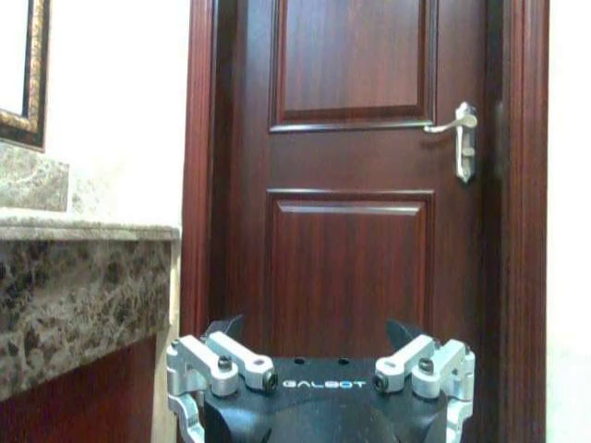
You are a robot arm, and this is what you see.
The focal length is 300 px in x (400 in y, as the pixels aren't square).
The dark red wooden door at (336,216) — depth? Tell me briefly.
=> Maybe 79.0 centimeters.
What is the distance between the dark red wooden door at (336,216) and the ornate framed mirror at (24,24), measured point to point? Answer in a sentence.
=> I'd say 84.5 centimeters.
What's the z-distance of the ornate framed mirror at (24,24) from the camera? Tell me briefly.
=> Somewhere near 72.5 centimeters.
